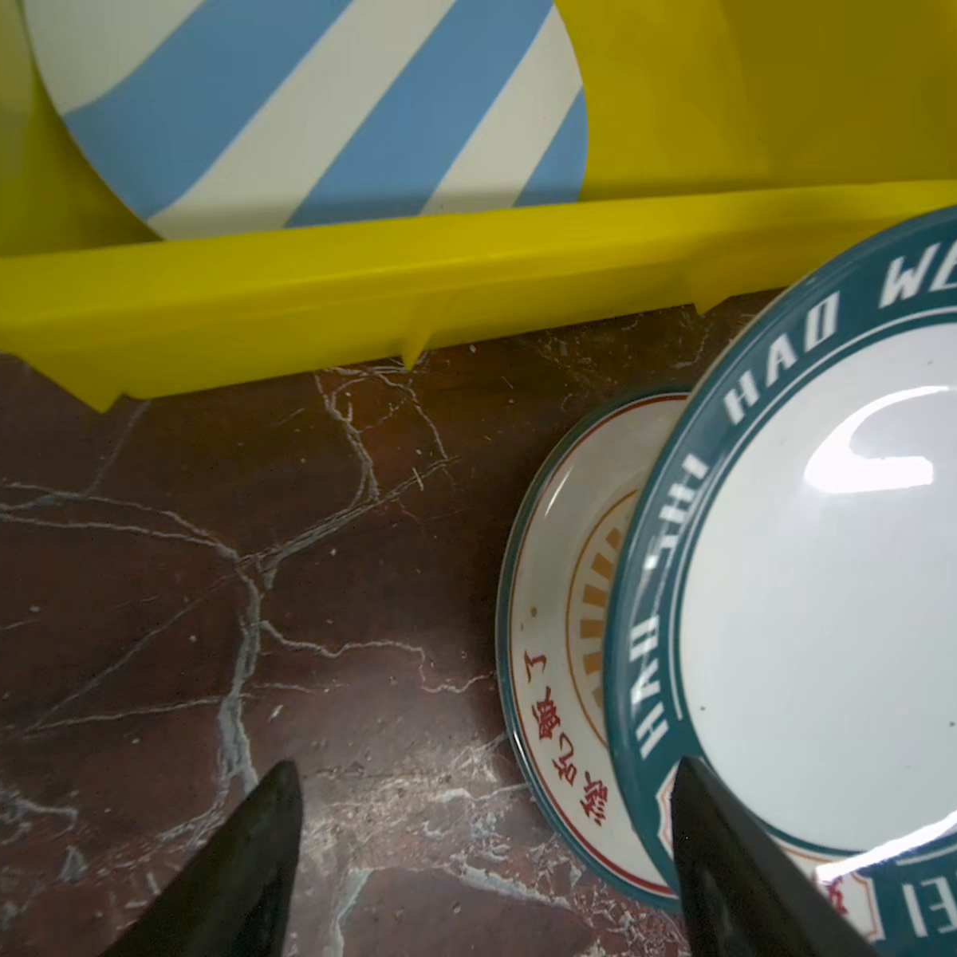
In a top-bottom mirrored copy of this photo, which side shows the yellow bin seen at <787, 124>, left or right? Right
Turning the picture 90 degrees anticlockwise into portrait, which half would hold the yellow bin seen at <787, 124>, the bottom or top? Top
